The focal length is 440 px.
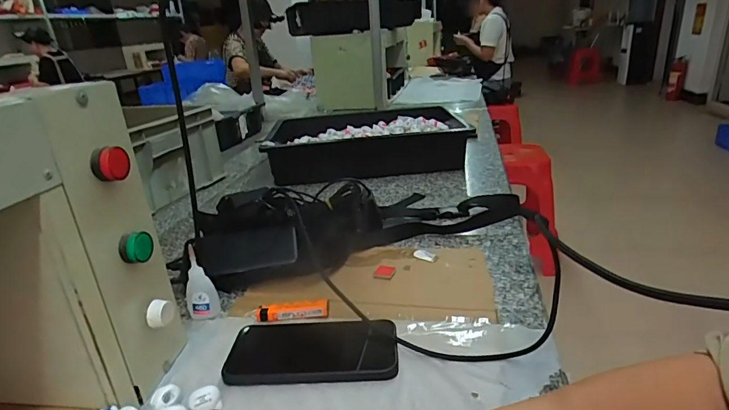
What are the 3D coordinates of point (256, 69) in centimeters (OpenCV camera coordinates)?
(-41.0, -51.3, 167.2)

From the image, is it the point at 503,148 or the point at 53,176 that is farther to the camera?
the point at 503,148

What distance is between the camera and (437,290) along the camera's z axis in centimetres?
53.2

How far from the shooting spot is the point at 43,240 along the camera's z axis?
315mm

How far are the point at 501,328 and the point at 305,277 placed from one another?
0.808 ft

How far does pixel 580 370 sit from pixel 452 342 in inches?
12.11

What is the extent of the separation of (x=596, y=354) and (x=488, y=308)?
248 mm

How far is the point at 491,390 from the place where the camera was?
0.375 meters

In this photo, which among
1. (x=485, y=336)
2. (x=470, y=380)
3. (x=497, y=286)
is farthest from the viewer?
(x=497, y=286)

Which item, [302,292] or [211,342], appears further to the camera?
[302,292]

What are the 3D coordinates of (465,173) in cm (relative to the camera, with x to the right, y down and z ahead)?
(21.4, -6.7, 94.0)

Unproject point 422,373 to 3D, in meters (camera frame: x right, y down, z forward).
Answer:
(0.052, 0.153, 0.399)

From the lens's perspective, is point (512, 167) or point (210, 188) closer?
point (210, 188)

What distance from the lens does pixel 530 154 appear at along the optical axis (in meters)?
1.859

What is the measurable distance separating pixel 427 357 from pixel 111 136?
342mm

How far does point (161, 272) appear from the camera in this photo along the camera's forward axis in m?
0.424

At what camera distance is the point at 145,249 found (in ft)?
1.284

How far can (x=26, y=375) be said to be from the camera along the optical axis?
1.253 feet

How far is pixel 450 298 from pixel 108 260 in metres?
0.353

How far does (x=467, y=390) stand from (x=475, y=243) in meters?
0.300

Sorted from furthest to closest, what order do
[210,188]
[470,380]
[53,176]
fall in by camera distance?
[210,188]
[470,380]
[53,176]

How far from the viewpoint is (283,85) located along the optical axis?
2.743 meters

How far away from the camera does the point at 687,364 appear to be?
311 millimetres
